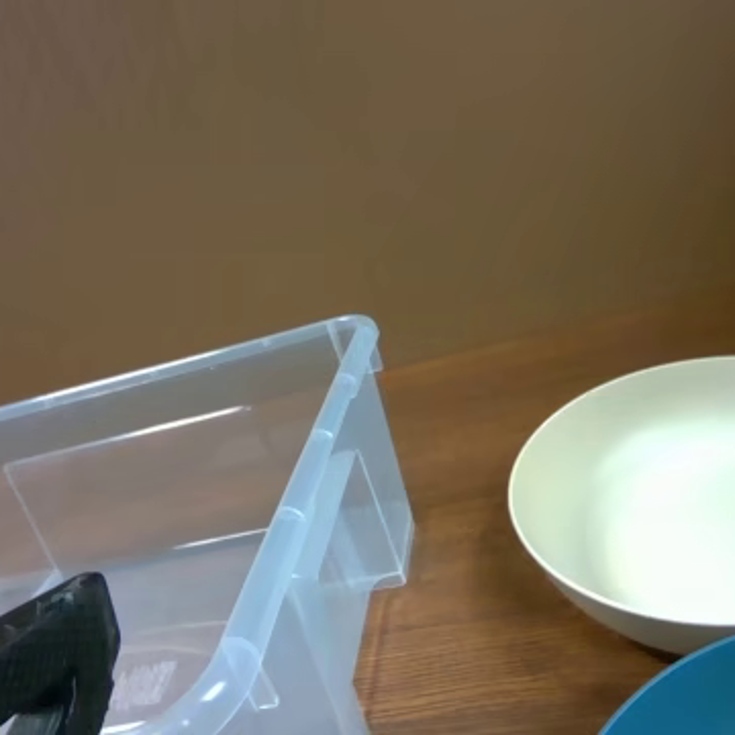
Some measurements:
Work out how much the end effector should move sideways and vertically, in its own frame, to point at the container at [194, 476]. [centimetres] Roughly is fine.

17 cm left, 18 cm down.

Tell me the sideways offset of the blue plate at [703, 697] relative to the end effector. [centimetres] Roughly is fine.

9 cm right.

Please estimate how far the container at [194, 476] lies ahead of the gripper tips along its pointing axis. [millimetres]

Around 294 mm.

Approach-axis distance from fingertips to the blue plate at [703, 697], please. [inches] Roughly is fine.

Around 3 in.

